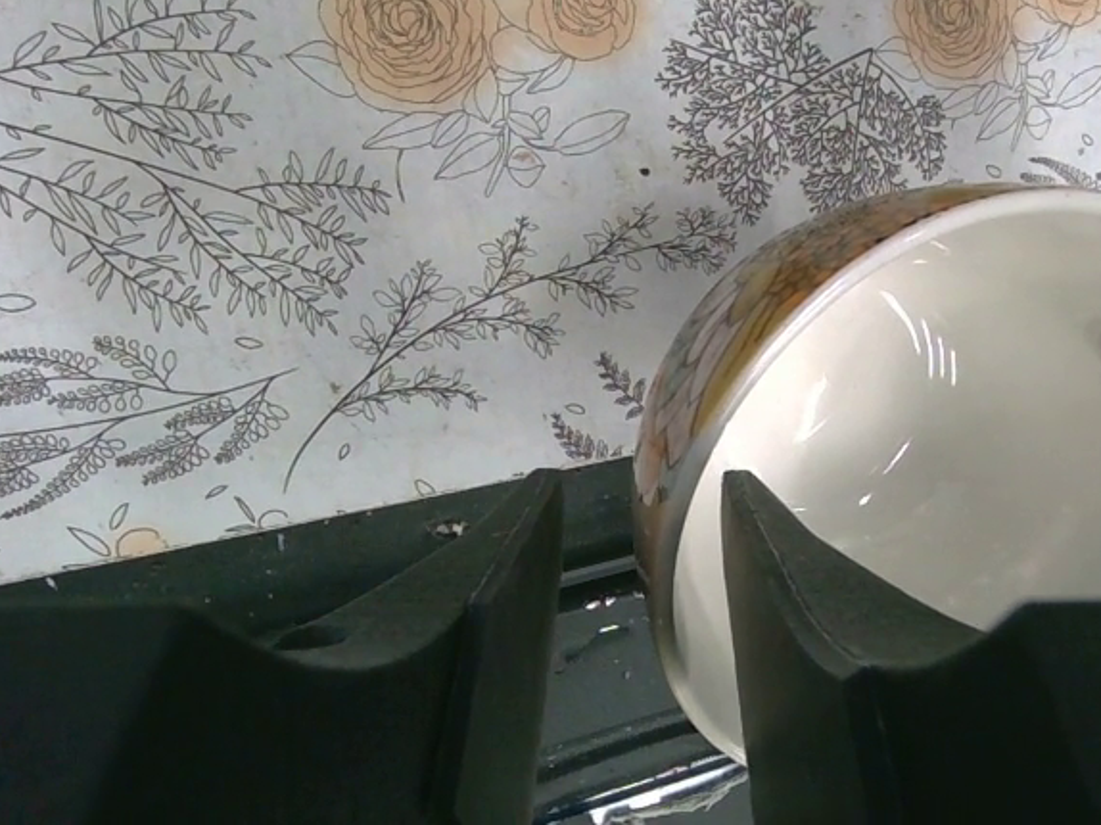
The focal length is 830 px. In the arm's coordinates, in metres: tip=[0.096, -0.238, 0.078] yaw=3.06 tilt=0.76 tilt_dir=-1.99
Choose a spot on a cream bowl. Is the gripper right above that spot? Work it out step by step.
Cream bowl: pixel (883, 373)
Going straight down, the gripper lands at: (568, 403)
Error right in the image ≈ 0.064 m
Error up in the image ≈ 0.012 m
Image right, in the arm's axes = (cos(yaw), sin(yaw)) = (cos(3.06), sin(3.06)) = (-0.997, 0.082)
Image up, in the arm's axes = (-sin(yaw), cos(yaw)) = (-0.082, -0.997)
Move = error right * image right + error up * image up = 0.064 * (-0.997, 0.082) + 0.012 * (-0.082, -0.997) = (-0.065, -0.007) m
Target = tip + move = (0.096, -0.238) + (-0.065, -0.007) = (0.031, -0.245) m
Distance to move = sqrt((-0.065)^2 + (-0.007)^2) = 0.065 m
Lined up (within 0.02 m)? 0.065 >= 0.02, so no
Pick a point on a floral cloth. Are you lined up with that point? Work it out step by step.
Floral cloth: pixel (317, 177)
Going straight down, the gripper lands at: (568, 403)
Error right in the image ≈ -0.059 m
Error up in the image ≈ 0.056 m
Image right, in the arm's axes = (cos(yaw), sin(yaw)) = (cos(3.06), sin(3.06)) = (-0.997, 0.082)
Image up, in the arm's axes = (-sin(yaw), cos(yaw)) = (-0.082, -0.997)
Move = error right * image right + error up * image up = -0.059 * (-0.997, 0.082) + 0.056 * (-0.082, -0.997) = (0.054, -0.061) m
Target = tip + move = (0.096, -0.238) + (0.054, -0.061) = (0.150, -0.299) m
Distance to move = sqrt(0.054^2 + (-0.061)^2) = 0.081 m
Lined up (within 0.02 m)? 0.081 >= 0.02, so no
